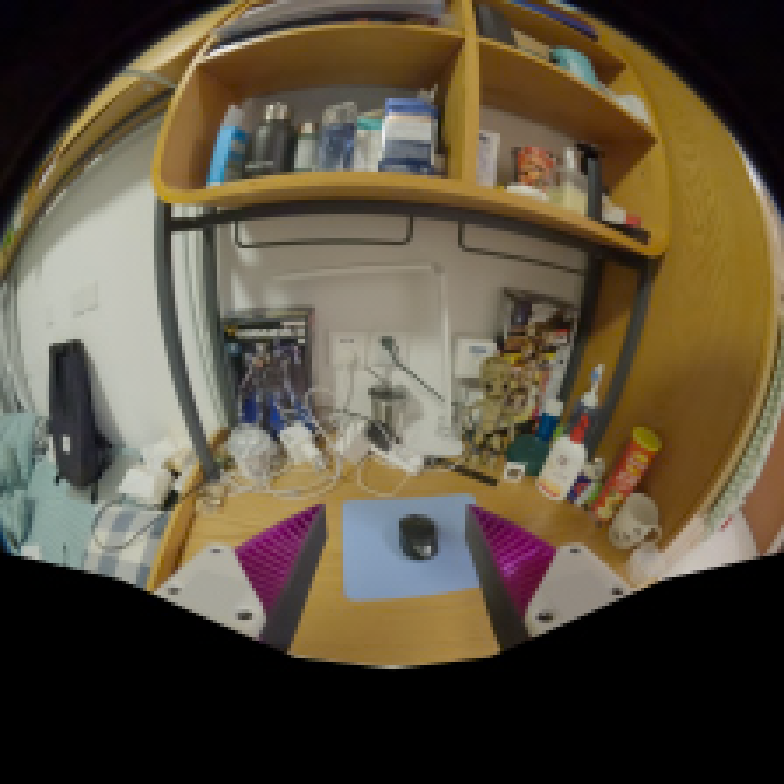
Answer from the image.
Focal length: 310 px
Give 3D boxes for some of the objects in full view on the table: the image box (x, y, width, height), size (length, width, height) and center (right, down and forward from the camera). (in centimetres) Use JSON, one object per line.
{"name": "white power strip", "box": [371, 444, 53, 32], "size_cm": [12.0, 4.4, 4.3], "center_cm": [1.1, 14.6, 65.2]}

